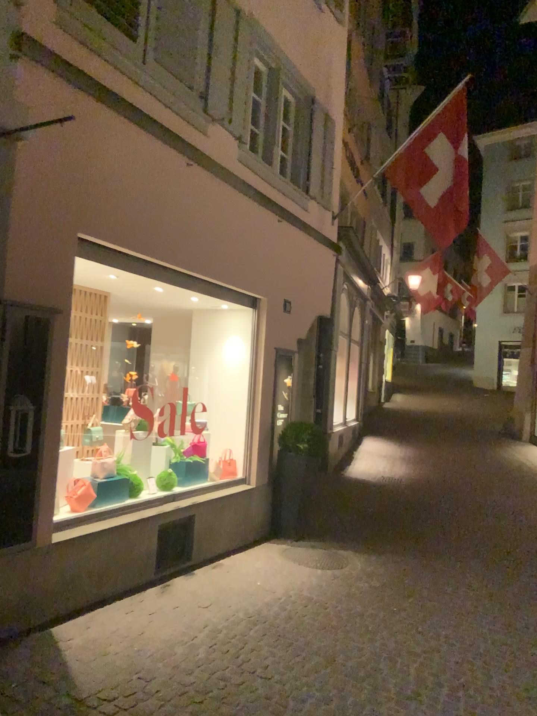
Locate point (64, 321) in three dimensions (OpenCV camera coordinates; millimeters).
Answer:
(-1369, -192, 4027)

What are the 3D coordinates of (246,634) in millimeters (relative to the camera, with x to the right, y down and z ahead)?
(-149, 1997, 4191)

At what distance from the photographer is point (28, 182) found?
12.4 ft

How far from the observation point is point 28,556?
3.81m

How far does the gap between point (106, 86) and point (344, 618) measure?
14.5 feet

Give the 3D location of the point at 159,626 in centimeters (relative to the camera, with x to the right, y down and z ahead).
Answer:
(-75, 192, 414)

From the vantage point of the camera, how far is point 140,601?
4.53 m

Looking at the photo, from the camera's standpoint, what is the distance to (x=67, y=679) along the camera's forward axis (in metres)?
3.29

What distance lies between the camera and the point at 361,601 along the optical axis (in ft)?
16.4

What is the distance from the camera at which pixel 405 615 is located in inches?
191

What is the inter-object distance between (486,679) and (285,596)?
1.61 metres

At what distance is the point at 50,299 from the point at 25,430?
0.87m

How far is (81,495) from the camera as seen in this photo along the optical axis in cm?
472

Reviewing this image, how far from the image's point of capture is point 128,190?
15.2 ft

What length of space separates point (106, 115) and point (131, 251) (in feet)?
3.32

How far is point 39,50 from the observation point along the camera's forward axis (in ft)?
12.4

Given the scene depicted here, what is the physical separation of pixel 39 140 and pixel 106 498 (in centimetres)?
281
